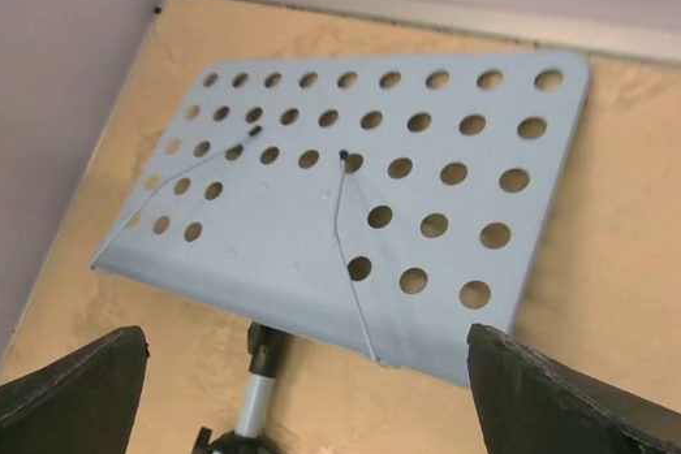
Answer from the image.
Question: What distance lies between the black clamp near 249,453 and the tips of the gripper?
Answer: The black clamp near 249,453 is 33.2 centimeters away.

